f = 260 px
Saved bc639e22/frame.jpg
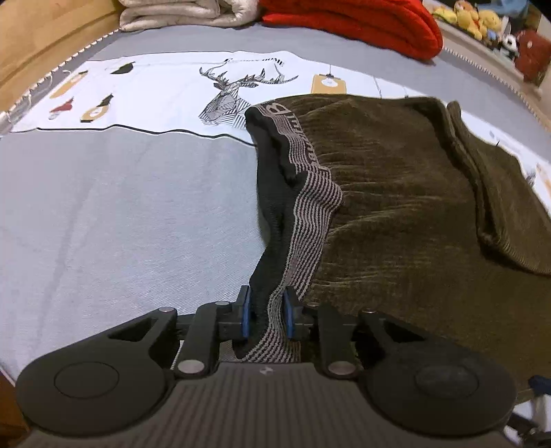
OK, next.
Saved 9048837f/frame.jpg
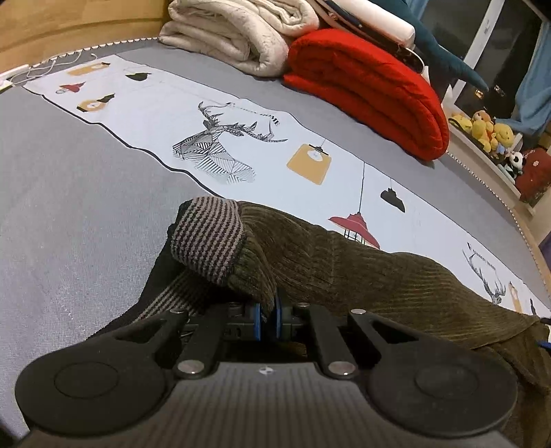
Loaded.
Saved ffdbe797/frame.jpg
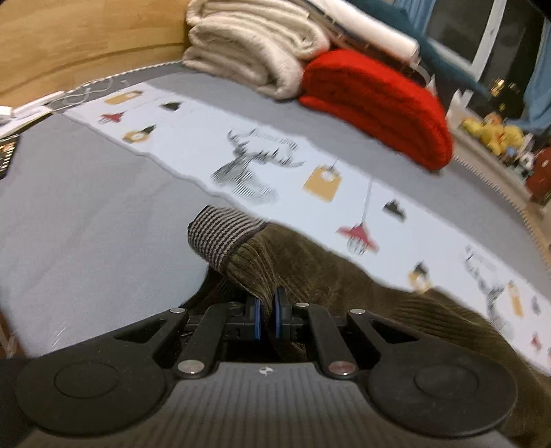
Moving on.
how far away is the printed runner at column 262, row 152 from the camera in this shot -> Its depth is about 51.3 cm.
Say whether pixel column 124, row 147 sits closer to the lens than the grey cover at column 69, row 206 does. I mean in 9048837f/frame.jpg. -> No.
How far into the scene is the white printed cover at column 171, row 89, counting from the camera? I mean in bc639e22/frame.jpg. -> 35.1 cm or so.
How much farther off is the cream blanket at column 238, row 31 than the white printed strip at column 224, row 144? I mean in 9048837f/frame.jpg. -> The cream blanket at column 238, row 31 sits 27.3 cm further back.
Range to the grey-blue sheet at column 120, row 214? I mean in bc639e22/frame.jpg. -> 22.6 cm or so.
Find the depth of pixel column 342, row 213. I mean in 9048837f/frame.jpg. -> Estimated at 34.0 cm.
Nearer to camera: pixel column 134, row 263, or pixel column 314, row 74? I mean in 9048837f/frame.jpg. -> Pixel column 134, row 263 sits closer.
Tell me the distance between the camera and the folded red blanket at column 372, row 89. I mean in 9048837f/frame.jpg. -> About 62.4 cm from the camera.
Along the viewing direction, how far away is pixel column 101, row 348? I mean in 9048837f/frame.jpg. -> Its depth is about 6.1 cm.
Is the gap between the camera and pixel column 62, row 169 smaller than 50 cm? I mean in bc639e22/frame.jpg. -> Yes.
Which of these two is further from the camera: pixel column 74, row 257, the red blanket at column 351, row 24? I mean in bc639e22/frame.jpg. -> I think the red blanket at column 351, row 24.
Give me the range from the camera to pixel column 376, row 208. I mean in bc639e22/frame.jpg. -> 20.9 cm from the camera.
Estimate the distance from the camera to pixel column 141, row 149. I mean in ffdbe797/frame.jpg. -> That's 42.5 cm.
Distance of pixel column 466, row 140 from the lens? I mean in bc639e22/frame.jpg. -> Depth: 26.9 cm.
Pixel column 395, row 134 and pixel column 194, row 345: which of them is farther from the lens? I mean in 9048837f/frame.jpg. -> Pixel column 395, row 134, it's more distant.
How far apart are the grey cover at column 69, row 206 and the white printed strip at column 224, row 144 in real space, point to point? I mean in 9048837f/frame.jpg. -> Looks like 22.8 cm.
